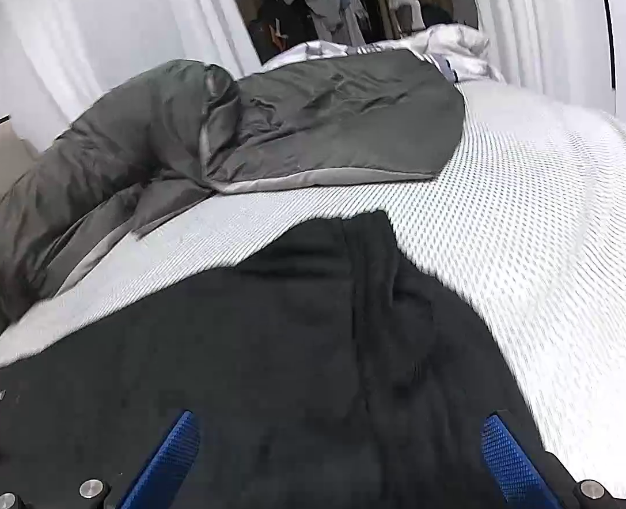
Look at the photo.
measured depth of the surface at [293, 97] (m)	0.823
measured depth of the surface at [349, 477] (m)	0.160
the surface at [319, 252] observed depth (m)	0.339
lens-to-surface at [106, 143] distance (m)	0.743
